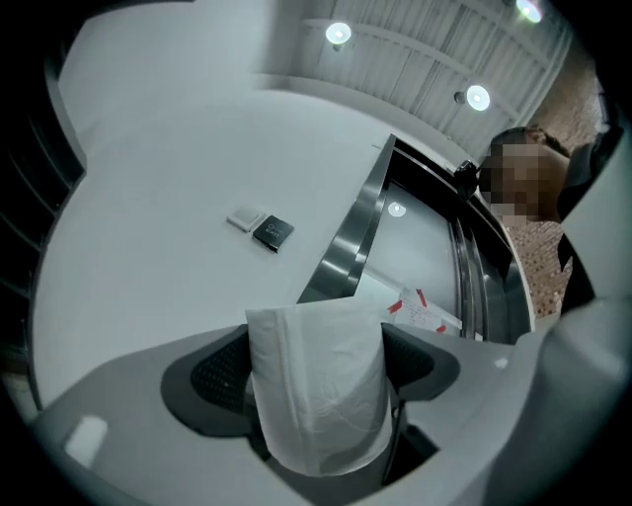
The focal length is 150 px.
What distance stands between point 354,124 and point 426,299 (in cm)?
177.6

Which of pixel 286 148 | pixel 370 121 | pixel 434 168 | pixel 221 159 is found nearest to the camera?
pixel 221 159

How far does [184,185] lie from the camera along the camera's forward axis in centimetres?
42.1

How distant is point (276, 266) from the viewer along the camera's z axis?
0.365 m

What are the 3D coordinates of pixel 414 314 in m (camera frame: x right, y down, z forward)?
(0.442, 0.281, 0.572)

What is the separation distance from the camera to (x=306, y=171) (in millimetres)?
586

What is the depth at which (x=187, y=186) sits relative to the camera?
16.61 inches

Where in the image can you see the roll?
(319,385)

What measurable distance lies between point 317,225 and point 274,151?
1.582 ft

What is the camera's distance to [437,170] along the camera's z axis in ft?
4.286

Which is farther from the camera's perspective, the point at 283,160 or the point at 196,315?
the point at 283,160

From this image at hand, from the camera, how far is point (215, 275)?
317 millimetres

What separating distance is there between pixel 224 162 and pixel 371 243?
0.769 metres

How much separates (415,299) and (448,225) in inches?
37.03

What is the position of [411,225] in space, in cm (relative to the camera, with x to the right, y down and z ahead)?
(62.9, -17.7, 87.8)

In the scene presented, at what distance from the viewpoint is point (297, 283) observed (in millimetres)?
356

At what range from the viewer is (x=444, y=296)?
657 mm

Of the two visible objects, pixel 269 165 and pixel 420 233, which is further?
pixel 420 233
